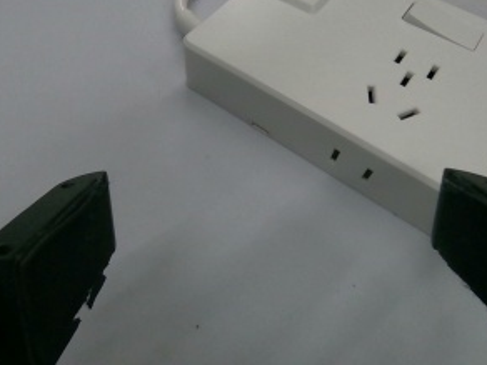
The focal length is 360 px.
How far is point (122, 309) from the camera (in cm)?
11.2
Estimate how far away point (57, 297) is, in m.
0.07
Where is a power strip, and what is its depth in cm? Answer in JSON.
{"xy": [401, 90], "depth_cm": 12.6}
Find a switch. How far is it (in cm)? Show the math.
Position in the image: (426, 15)
Opposite edges: (409, 9), (479, 39)
Apparent size = √((479 - 409)² + (39 - 9)²) = 76 px
Actual size ≈ 2.9 cm
Depth = focal length · actual size / apparent size = 360 · 2.9 / 76 = 13.7 cm
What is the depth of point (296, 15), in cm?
14.4
